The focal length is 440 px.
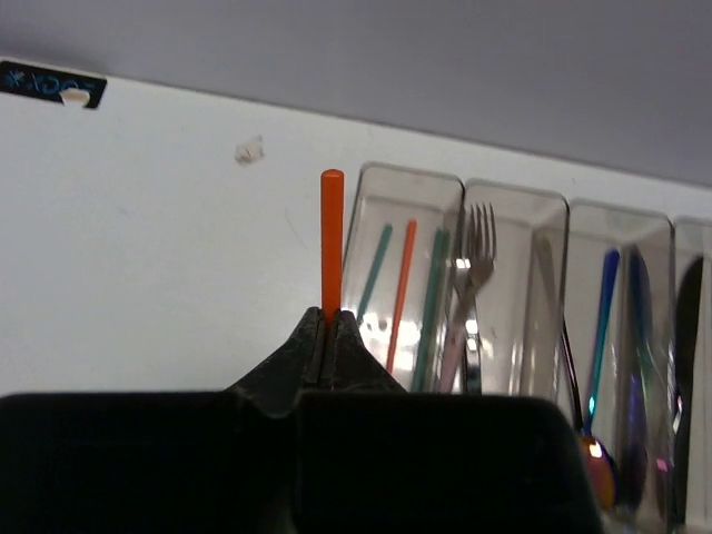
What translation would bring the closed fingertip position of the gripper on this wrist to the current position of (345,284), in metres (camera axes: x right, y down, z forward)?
(0.003, -0.006, 0.222)

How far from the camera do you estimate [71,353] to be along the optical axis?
358mm

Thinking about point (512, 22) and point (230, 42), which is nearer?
point (512, 22)

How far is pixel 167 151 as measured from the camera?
15.75 inches

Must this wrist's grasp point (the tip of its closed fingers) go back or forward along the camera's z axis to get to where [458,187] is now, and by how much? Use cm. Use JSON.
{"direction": "forward", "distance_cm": 18.8}

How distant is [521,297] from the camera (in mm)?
368

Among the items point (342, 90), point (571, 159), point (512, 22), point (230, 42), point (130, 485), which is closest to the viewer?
point (130, 485)

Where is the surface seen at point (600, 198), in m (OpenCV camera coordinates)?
(0.227, -0.065, 0.389)

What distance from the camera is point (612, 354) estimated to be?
1.170 ft

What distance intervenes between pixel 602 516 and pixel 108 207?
43.3cm

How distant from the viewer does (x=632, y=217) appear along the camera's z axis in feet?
1.093

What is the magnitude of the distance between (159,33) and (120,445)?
0.399 metres

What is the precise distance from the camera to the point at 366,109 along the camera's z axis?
1.274ft

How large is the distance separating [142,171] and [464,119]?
0.954 ft

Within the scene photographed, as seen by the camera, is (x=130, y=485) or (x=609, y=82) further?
(x=609, y=82)

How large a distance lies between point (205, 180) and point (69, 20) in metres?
0.164

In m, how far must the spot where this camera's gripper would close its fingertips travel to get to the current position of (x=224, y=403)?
0.111

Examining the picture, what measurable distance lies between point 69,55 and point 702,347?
0.614 meters

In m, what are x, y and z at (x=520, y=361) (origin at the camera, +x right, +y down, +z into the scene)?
(0.141, 0.073, 0.356)

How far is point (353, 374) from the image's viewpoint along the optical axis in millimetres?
88

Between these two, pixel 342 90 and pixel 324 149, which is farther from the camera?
pixel 324 149

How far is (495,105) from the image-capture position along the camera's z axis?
13.70 inches

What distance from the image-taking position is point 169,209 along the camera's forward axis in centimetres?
38.7

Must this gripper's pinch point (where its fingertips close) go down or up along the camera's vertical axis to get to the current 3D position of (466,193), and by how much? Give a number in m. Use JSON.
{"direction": "up", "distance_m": 0.078}

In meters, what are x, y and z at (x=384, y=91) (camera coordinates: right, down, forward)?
(0.030, -0.148, 0.360)

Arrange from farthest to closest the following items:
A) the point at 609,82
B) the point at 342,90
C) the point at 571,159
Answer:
the point at 571,159
the point at 342,90
the point at 609,82

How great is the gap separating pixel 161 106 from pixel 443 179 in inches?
10.81
